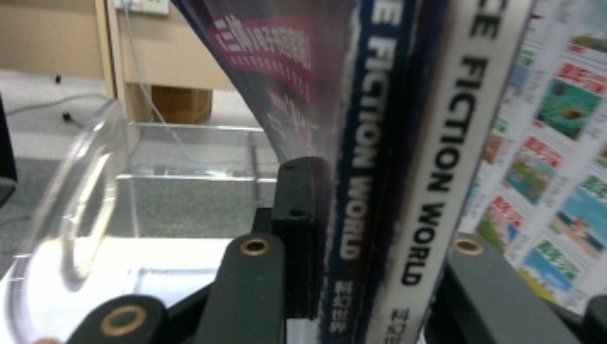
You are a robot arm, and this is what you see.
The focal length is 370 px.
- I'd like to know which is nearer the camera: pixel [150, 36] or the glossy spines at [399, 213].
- The glossy spines at [399, 213].
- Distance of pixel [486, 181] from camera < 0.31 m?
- Yes.
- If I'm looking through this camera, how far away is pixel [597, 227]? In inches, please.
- ~5.8 in.
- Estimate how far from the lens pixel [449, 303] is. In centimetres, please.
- ~6.6 cm.
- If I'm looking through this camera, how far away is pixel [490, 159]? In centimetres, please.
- ~19.8 cm.
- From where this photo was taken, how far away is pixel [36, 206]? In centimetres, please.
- ~122.0 cm.
